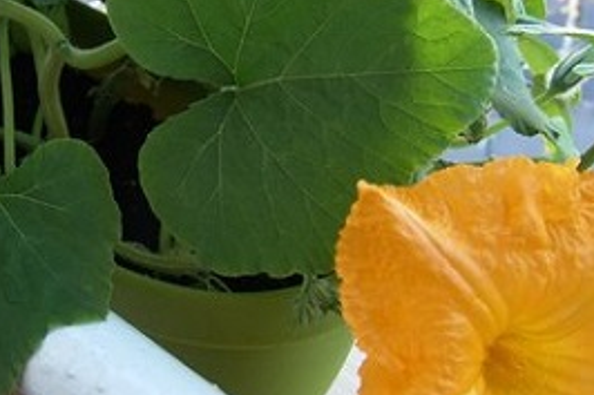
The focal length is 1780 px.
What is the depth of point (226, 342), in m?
0.817
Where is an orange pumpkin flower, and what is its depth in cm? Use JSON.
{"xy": [523, 378], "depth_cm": 71.8}
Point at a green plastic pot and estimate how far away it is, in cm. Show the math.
Position in the image: (242, 342)
Endpoints: (115, 291), (333, 380)
Size in pixels = sqrt((333 - 115)^2 + (380 - 291)^2) = 235 px
Real size: about 10.9 cm
Depth = focal length * real size / size in pixels = 1780 * 10.9 / 235 = 82.6 cm
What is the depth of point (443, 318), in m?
0.676
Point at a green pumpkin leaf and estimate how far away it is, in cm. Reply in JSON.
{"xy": [284, 70], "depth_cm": 73.7}
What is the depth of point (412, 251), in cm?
67.0
